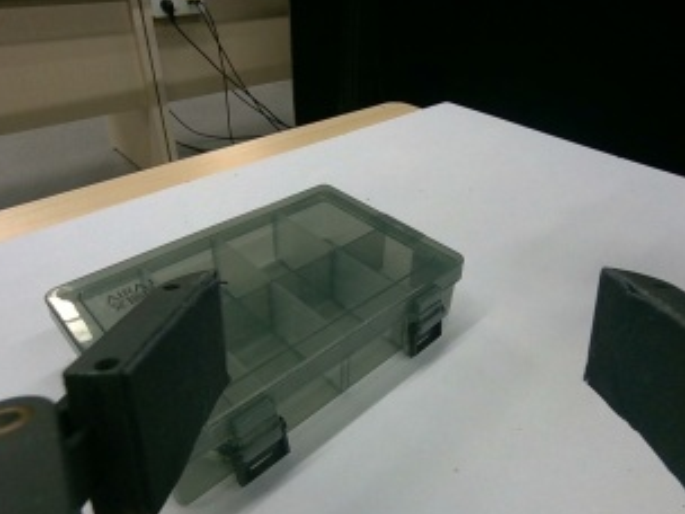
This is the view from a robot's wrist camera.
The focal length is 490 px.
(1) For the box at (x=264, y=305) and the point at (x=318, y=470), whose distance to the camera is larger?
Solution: The box at (x=264, y=305)
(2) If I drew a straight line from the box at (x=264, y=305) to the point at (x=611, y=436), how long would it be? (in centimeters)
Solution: 20.1 cm
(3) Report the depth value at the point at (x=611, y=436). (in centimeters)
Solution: 24.5 cm
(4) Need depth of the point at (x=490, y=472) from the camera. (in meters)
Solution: 0.230 m
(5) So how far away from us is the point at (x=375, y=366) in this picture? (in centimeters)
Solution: 27.9 cm
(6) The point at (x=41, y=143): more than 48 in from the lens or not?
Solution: Yes
